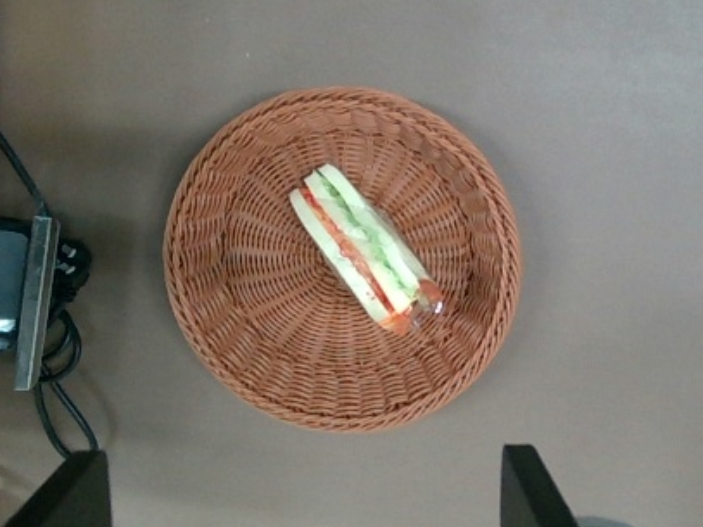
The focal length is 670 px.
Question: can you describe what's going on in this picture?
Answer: a wrapped sandwich sits inside a round, reddish-brown wicker basket, seen from above. off to the left there's a metal bracket with a dark device and some black cables. two dark gripper fingers poke in at the bottom edge.

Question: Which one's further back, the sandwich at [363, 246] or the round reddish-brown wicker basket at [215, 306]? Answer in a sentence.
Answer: The round reddish-brown wicker basket is the farther one.

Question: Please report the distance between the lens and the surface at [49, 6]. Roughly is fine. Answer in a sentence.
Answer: It's roughly 570 millimetres from the lens.

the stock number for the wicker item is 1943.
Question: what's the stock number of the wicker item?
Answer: it's 1943

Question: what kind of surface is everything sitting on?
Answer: it's a plain, smooth grey surface.

